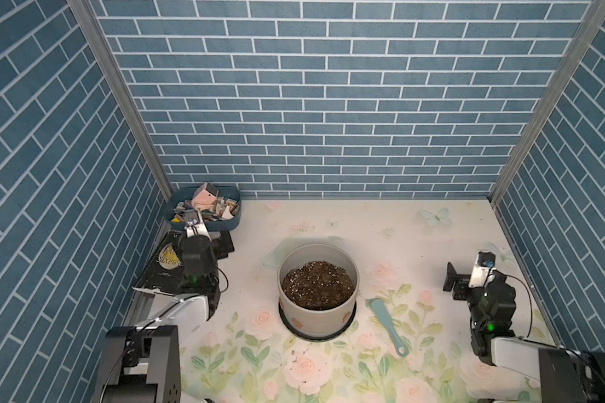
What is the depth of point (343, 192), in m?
1.258
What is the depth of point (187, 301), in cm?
62.2
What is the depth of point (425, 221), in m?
1.169
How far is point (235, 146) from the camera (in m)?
1.100
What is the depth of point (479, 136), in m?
1.073
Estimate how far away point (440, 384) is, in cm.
83.4
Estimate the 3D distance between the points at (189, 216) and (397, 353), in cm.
62.0
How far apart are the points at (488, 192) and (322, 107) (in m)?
0.713
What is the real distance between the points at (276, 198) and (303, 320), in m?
0.560
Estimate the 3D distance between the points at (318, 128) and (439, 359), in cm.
73.9
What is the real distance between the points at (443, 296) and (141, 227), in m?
0.954
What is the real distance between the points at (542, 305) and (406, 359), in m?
0.484
